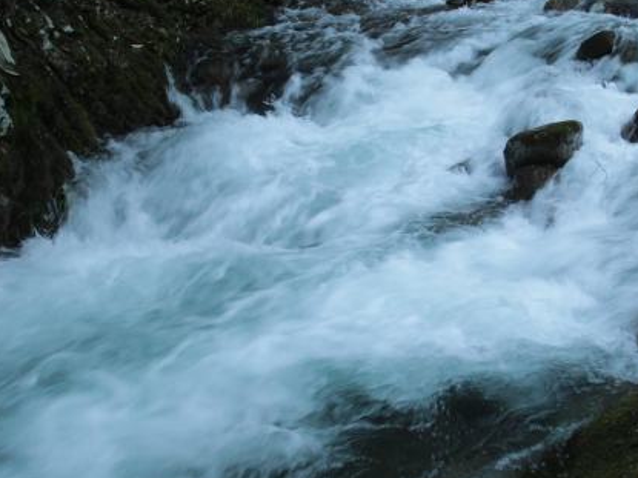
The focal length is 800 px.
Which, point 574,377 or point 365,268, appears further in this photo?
point 365,268

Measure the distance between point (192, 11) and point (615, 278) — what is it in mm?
8540

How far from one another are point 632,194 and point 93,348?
4.98 meters

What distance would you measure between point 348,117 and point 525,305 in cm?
533

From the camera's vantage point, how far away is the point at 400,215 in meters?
7.93

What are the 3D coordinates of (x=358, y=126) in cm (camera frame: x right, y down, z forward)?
(52, -144, 1027)

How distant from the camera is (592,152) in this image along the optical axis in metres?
8.08

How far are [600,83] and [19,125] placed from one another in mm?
6780

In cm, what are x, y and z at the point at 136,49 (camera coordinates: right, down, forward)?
(-231, -241, 1044)

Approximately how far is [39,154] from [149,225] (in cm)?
129

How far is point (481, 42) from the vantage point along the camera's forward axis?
11919 mm

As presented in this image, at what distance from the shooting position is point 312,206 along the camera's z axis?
8444mm

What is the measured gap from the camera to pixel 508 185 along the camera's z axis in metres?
8.20

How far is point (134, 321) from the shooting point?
666 cm

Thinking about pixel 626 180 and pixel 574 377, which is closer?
pixel 574 377

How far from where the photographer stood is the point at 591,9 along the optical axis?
42.4 ft

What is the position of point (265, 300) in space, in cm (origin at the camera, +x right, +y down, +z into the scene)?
(-44, 50, 668)

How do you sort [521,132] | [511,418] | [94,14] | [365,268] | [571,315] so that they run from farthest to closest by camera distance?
[94,14]
[521,132]
[365,268]
[571,315]
[511,418]

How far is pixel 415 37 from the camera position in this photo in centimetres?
1248

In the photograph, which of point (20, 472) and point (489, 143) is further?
point (489, 143)

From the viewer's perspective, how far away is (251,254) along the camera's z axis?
305 inches

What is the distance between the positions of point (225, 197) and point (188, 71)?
3.03 meters

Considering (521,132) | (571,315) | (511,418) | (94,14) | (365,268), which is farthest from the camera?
(94,14)
